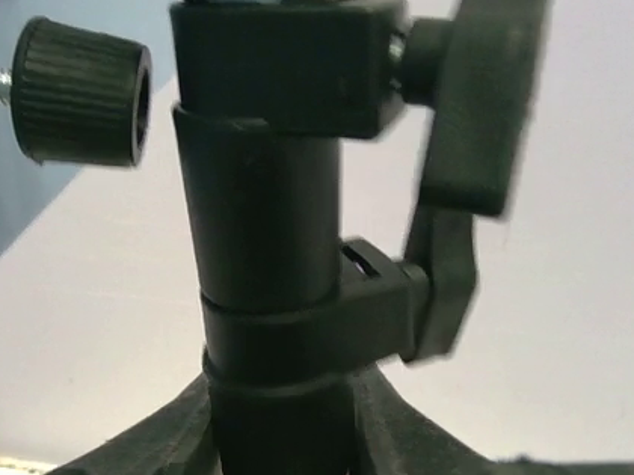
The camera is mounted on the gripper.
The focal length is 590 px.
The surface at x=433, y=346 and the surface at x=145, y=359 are 53cm apart.
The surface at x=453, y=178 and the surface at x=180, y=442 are 6cm apart.
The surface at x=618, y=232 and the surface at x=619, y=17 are 15cm apart.
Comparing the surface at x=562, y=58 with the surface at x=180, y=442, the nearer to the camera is the surface at x=180, y=442.
